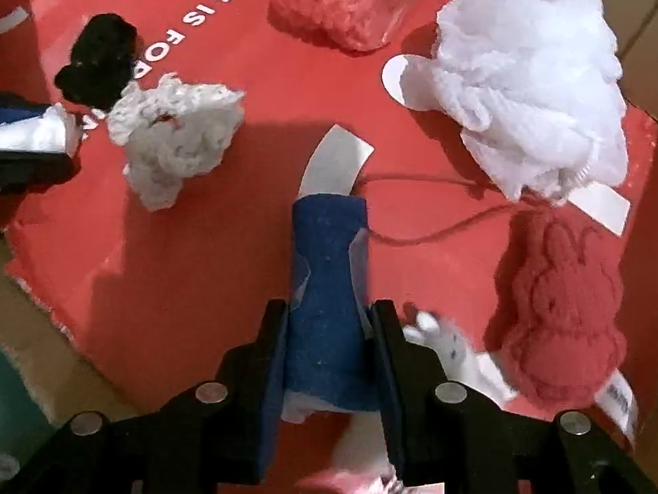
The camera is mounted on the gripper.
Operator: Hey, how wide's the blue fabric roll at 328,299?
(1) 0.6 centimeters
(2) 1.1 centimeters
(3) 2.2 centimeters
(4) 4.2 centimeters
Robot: (3) 2.2 centimeters
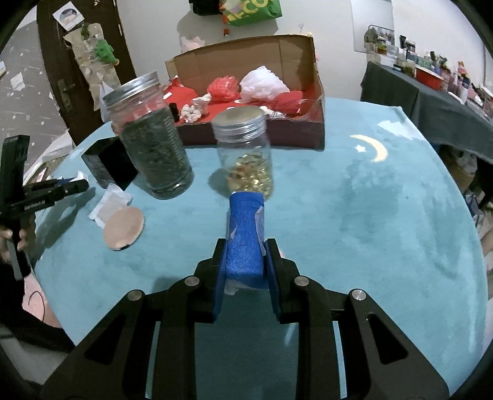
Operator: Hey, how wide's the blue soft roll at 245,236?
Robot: 2.3 centimeters
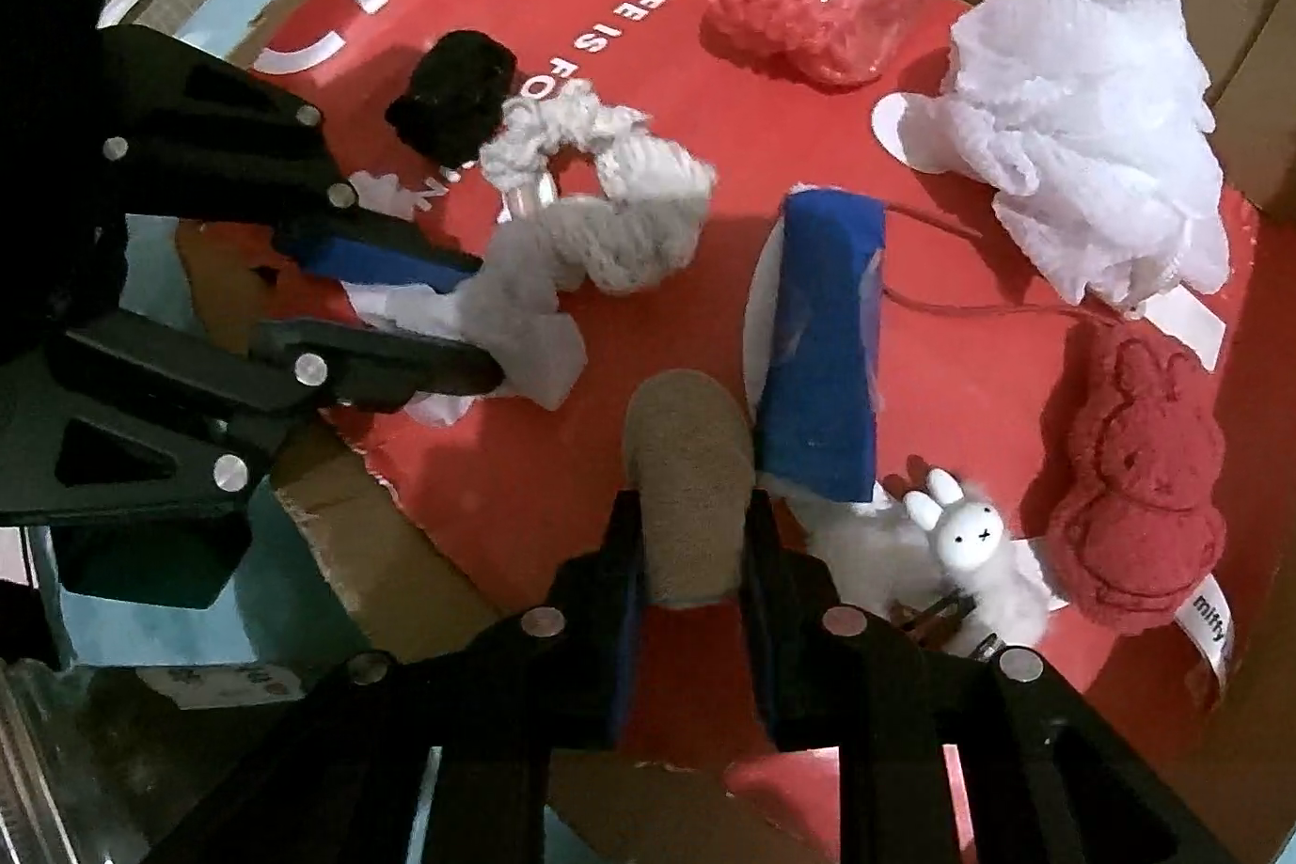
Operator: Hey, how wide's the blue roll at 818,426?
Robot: 2.3 centimeters
